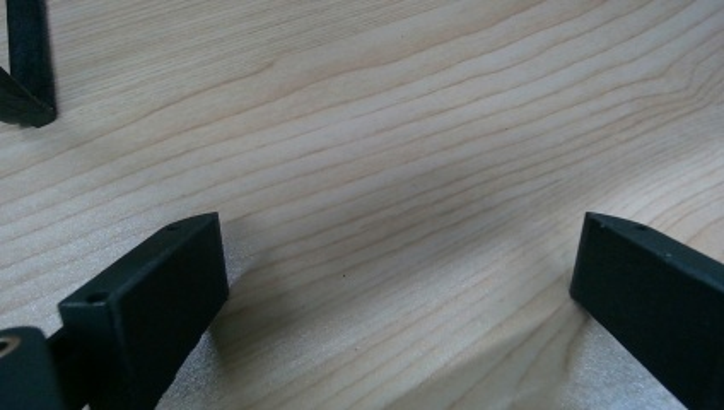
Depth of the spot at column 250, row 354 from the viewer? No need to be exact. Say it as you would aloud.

one hundred nine millimetres

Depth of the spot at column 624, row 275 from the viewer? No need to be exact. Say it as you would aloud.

eighty-one millimetres

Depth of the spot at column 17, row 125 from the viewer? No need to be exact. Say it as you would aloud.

one hundred twenty-eight millimetres

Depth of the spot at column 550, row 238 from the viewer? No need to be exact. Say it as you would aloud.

one hundred thirty-one millimetres

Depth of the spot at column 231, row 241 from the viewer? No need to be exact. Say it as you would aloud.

one hundred twenty-one millimetres

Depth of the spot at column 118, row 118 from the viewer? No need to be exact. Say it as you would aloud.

one hundred thirty-two millimetres

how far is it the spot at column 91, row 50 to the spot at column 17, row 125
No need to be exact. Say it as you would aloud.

thirty-eight millimetres

